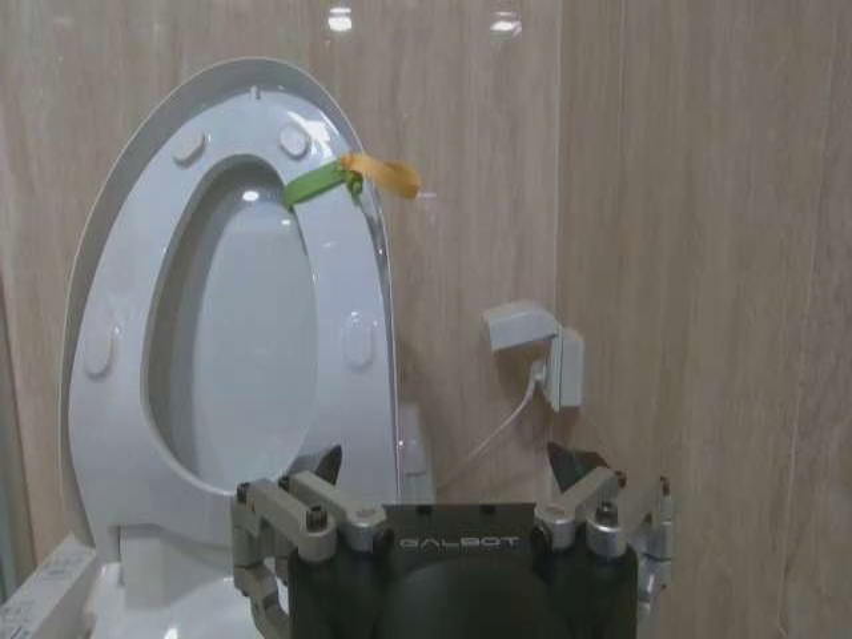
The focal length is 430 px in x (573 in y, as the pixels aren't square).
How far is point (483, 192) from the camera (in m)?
0.845
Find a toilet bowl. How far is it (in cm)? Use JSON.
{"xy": [229, 325], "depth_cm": 56.5}
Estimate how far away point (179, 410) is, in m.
0.538
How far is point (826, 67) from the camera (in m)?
0.294
